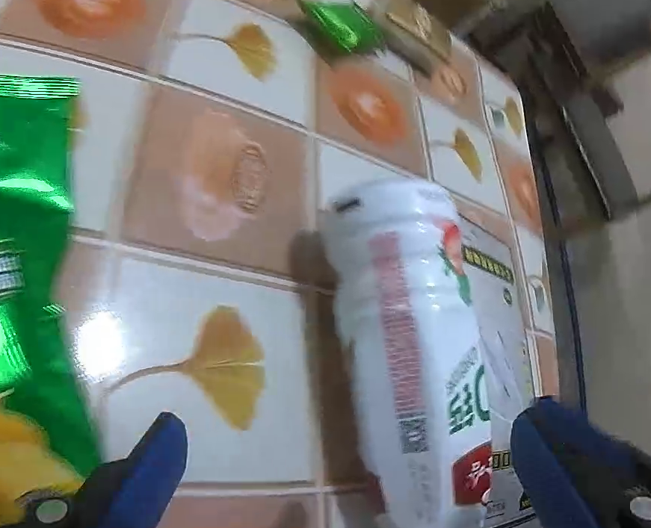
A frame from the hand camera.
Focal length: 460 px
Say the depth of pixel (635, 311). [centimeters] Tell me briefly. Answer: The distance between the lens and pixel (635, 311) is 118.3 cm.
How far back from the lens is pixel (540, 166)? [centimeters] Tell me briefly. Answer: In camera coordinates, pixel (540, 166) has a depth of 159.3 cm.
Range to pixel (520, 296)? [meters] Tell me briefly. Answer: In this image, the depth of pixel (520, 296) is roughly 0.337 m.
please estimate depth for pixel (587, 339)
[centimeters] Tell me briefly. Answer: The distance from the camera to pixel (587, 339) is 129.9 cm.
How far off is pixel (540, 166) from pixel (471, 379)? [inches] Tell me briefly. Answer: Going straight from pixel (471, 379) to pixel (540, 166) covers 65.4 in.
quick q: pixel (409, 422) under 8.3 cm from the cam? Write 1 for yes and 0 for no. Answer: 0
